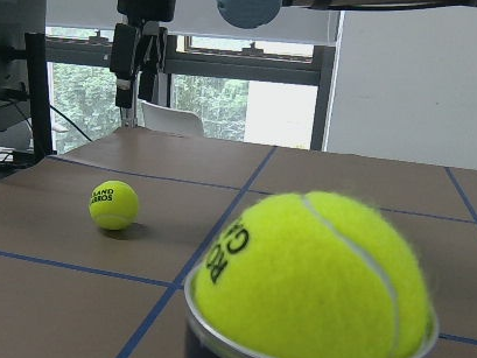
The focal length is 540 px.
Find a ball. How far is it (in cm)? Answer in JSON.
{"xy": [311, 281], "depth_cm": 13.7}
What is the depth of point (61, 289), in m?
0.590
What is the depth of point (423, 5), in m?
0.628
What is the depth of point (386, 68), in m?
2.269
